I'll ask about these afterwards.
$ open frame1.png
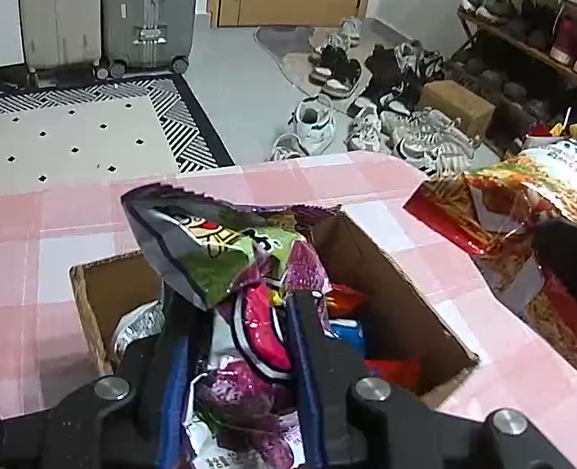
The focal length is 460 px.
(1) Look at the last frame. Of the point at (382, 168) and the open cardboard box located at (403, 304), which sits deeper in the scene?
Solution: point at (382, 168)
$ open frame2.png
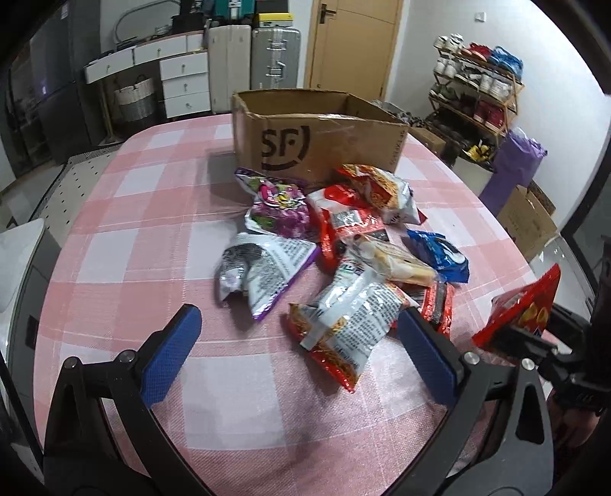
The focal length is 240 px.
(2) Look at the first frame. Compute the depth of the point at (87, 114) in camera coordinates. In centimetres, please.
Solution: 175.4
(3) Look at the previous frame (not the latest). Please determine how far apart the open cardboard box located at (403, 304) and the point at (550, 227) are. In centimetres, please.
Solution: 20.1
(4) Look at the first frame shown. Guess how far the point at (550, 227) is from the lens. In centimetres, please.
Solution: 18.7
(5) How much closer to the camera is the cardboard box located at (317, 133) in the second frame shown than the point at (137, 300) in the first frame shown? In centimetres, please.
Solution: 11.6
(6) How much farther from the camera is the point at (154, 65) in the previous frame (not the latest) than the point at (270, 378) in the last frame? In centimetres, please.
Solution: 184.1
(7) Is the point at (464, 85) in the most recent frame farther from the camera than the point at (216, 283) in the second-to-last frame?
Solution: yes
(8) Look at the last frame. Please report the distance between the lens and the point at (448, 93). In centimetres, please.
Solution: 150.9
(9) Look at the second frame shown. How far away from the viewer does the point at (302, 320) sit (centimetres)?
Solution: 18.6
